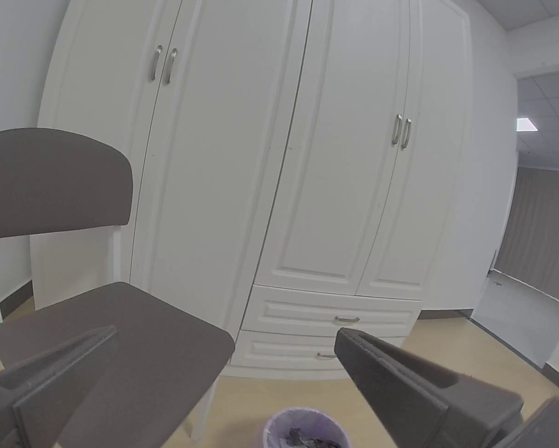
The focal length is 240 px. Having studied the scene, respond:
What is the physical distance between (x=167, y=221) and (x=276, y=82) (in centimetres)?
52.7

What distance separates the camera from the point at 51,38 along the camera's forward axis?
0.521 meters

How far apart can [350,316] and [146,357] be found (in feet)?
2.521

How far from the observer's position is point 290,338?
873 mm

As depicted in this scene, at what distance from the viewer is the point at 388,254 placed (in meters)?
0.892

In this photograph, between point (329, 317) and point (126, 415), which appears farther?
point (329, 317)

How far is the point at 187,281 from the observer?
2.347ft

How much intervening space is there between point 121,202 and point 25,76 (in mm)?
745

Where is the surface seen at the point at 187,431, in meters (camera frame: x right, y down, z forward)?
(-0.248, 0.657, 0.566)

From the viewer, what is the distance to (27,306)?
667 mm

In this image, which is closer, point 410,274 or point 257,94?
point 257,94

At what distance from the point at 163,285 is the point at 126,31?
817mm

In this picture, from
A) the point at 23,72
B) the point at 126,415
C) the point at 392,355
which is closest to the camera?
the point at 392,355

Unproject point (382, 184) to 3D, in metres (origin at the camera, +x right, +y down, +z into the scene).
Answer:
(0.359, -0.133, 0.814)

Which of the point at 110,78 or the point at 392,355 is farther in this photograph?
the point at 110,78

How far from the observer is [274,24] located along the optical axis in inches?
23.52

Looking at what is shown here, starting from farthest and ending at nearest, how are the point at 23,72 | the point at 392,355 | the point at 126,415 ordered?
the point at 23,72
the point at 126,415
the point at 392,355

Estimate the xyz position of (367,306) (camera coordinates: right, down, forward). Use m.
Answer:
(0.356, 0.319, 0.919)

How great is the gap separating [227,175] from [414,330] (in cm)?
182.1

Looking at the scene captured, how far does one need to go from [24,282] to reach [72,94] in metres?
0.901

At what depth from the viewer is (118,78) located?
514 mm

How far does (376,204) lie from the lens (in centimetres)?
82.5

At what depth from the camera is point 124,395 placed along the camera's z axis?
259mm
